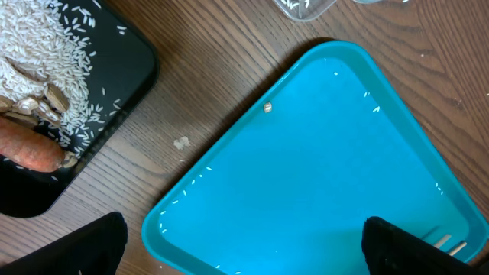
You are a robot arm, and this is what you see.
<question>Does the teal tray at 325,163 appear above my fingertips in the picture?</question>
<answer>Yes.</answer>
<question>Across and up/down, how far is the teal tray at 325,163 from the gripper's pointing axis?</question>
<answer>Right: 0.090 meters, down: 0.076 meters.</answer>
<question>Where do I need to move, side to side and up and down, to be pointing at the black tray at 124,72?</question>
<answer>Left: 0.102 meters, up: 0.030 meters.</answer>
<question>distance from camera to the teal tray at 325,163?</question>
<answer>0.279 meters.</answer>
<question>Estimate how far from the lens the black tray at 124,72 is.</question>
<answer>0.211 meters.</answer>
